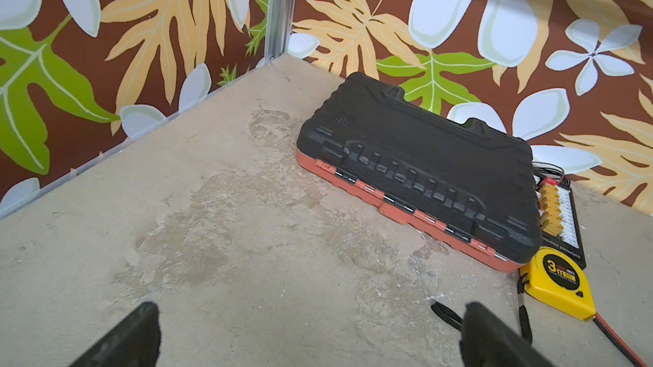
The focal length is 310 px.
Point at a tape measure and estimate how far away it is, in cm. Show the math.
Position in the image: (553, 277)
Opposite edges: (550, 306), (573, 260)
Size in the image = sqrt((573 - 550)^2 + (306 - 260)^2) = 51 px
Actual size ≈ 5.3 cm
Distance from the camera = focal length * actual size / size in the image = 310 * 5.3 / 51 = 32.2 cm
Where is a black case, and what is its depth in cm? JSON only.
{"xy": [450, 169], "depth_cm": 34.0}
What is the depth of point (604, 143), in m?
0.46
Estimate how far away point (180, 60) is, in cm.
45.0
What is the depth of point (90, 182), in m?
0.32
